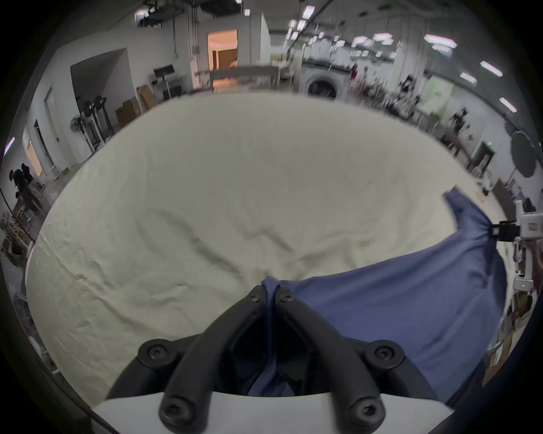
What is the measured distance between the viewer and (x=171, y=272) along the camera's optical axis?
14.7 cm

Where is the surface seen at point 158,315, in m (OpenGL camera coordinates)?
(-0.118, -0.101, -0.118)

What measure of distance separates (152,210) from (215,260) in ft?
0.433

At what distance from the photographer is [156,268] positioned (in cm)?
14.7

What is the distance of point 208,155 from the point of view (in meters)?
0.276

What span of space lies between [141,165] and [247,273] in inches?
12.96

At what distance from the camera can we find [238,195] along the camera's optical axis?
0.217m

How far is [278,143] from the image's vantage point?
1.022 feet

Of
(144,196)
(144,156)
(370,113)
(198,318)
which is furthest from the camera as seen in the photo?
(370,113)

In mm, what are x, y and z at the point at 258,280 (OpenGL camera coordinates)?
(-14, -63, -152)

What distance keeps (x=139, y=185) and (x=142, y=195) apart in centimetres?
3.7

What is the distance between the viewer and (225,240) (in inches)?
6.94

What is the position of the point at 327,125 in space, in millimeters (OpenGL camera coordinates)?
(166, 273, -408)

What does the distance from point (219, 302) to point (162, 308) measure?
0.215 ft

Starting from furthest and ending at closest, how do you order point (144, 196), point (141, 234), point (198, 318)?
point (144, 196) > point (141, 234) > point (198, 318)

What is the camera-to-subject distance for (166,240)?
169 mm

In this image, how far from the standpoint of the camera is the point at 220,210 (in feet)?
0.658

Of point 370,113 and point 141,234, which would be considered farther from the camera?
point 370,113

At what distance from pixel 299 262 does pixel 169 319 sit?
0.151 metres

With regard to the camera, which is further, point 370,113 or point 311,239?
point 370,113

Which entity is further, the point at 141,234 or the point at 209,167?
the point at 209,167

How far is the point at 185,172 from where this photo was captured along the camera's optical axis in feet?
0.804

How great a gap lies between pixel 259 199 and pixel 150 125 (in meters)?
0.586
